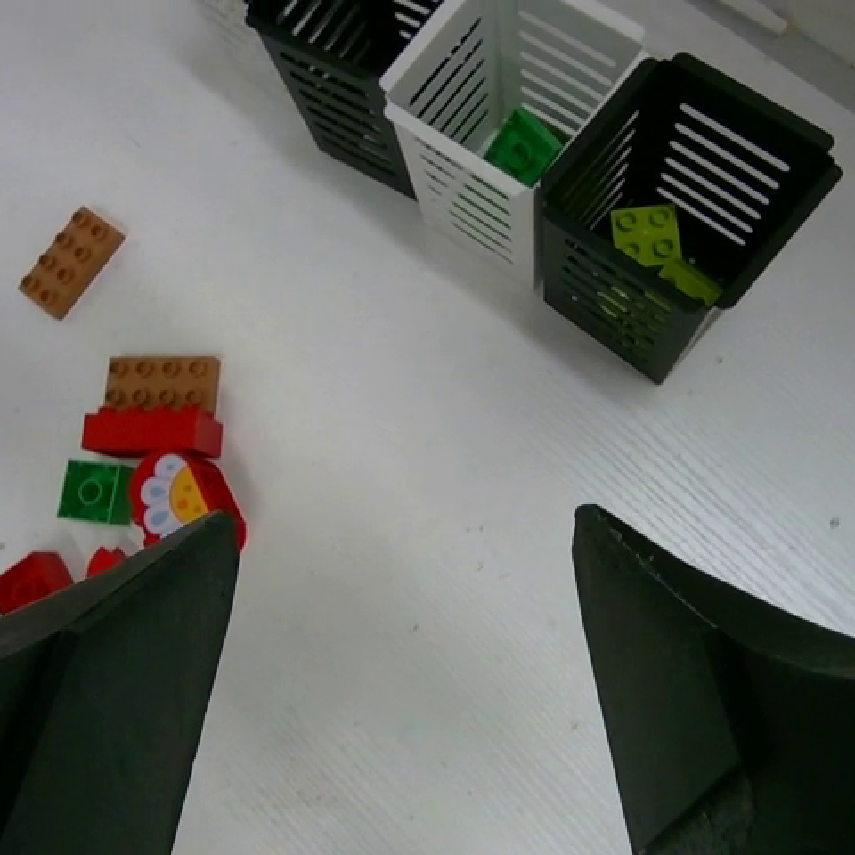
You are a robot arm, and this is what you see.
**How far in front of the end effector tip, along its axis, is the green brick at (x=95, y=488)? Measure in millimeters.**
About 136 mm.

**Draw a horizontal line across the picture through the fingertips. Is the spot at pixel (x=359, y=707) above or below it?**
In the picture, the spot at pixel (x=359, y=707) is below the fingertips.

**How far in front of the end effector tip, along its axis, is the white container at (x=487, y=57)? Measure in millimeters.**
About 268 mm.

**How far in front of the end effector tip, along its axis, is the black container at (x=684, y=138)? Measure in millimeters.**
About 207 mm.

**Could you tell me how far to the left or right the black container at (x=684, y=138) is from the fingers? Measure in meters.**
From here, 0.116 m to the right.

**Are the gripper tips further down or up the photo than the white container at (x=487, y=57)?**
The gripper tips are further down in the photo.

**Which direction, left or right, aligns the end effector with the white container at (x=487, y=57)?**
The answer is right.

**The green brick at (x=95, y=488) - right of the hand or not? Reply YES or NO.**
NO

